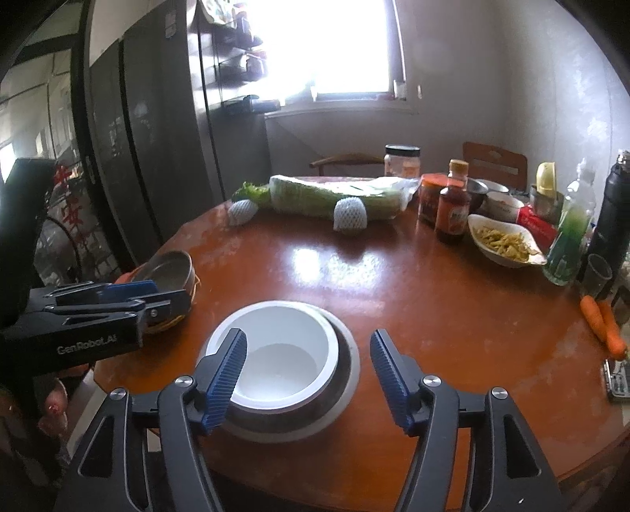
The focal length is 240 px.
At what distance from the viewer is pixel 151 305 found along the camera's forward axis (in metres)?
0.14

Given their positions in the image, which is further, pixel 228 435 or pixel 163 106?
pixel 163 106

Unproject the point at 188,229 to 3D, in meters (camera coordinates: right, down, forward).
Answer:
(-0.311, -0.103, 0.554)

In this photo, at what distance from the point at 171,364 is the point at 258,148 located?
4.278 feet

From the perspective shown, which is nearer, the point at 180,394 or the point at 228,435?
the point at 180,394

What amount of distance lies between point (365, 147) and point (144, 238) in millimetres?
1459

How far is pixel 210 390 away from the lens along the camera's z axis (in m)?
0.07

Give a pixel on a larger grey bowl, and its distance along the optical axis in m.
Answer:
[349, 366], 0.186 m

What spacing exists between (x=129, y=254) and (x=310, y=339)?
1.73 m

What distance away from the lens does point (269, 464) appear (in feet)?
0.51

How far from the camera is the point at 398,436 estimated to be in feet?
0.55

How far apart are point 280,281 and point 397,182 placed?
0.975ft

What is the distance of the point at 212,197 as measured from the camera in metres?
0.96

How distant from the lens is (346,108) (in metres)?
1.18

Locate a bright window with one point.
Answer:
(335, 43)

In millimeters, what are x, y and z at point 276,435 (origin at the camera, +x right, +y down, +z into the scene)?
(-25, 118, 143)

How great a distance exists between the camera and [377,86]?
1.12m

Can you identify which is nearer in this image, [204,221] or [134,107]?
[204,221]

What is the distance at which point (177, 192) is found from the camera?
98.0 cm
